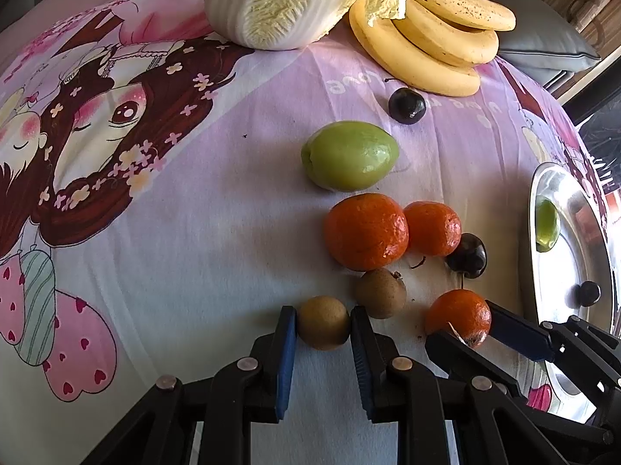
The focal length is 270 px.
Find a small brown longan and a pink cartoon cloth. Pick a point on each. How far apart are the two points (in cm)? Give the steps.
Small brown longan: pixel (323, 322), depth ~ 11.1 cm
Pink cartoon cloth: pixel (104, 166), depth ~ 11.9 cm
Difference across the image ~ 15.9 cm
Depth difference = 11.9 - 11.1 = 0.8 cm
Straight-line distance = sqrt(difference across the image**2 + depth difference**2) = sqrt(15.9**2 + 0.8**2) = 15.9 cm
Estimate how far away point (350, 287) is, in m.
0.134
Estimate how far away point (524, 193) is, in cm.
19.1
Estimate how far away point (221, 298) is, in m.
0.119
